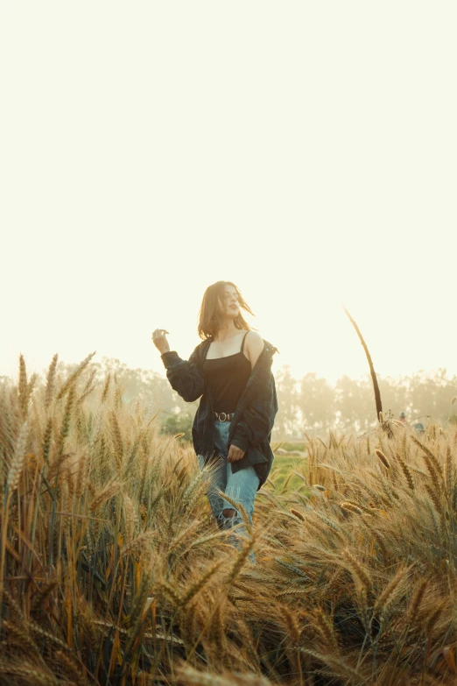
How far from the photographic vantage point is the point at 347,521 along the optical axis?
268cm

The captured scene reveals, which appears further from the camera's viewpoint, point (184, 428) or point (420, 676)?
point (184, 428)

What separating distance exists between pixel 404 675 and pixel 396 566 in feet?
1.79

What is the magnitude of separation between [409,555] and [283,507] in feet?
4.95

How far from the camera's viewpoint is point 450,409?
154 inches

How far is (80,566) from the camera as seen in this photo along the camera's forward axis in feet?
4.98

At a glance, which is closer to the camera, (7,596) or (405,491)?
(7,596)

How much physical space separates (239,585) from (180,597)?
0.74 meters

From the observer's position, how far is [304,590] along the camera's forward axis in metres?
1.74

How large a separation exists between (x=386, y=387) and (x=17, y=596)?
75.9 m

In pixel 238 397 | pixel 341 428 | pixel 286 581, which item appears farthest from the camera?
pixel 341 428

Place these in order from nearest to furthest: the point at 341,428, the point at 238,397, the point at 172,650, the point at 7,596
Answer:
the point at 7,596
the point at 172,650
the point at 238,397
the point at 341,428

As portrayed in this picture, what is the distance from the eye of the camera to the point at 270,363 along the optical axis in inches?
136

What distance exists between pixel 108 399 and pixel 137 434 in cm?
37

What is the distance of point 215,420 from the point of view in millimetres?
3562

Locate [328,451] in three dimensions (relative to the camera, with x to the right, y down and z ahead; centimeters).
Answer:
(99, 108, 474)

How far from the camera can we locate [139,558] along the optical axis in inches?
60.9

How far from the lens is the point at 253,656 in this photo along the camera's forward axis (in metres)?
1.45

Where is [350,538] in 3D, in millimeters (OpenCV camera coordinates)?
(526, 841, 2061)

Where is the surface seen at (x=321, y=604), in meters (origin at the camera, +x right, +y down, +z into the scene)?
(0.35, 0.97, 1.77)

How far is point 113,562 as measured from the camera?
61.4 inches

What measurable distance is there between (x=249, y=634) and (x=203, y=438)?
6.89 ft

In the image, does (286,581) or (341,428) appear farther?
(341,428)
